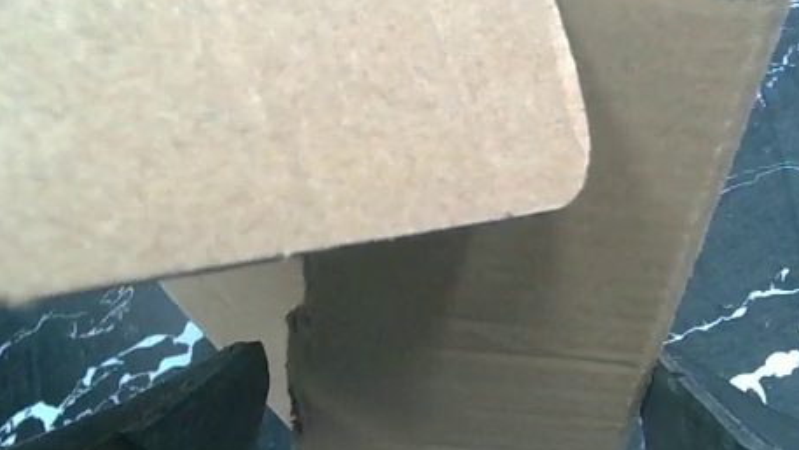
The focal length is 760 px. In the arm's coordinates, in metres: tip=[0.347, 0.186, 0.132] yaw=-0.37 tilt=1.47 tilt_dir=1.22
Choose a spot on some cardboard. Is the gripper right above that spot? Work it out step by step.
Cardboard: pixel (478, 333)
Where the gripper would land: (447, 360)
Offset right in the image ≈ 0.010 m
Offset up in the image ≈ -0.008 m, after correcting for the viewing angle (in raw pixels, the point is above the landing spot)
Image right, in the arm's axes = (cos(yaw), sin(yaw)) = (cos(-0.37), sin(-0.37)) = (0.932, -0.362)
Image up, in the arm's axes = (-sin(yaw), cos(yaw)) = (0.362, 0.932)
Move = offset right · image right + offset up · image up = 0.010 · (0.932, -0.362) + (-0.008) · (0.362, 0.932) = (0.006, -0.011) m
Goal = tip + move = (0.347, 0.186) + (0.006, -0.011) = (0.353, 0.175) m
Distance to move = √(0.006² + (-0.011)²) = 0.013 m
Lined up (within 0.02 m)? 0.013 < 0.02, so yes
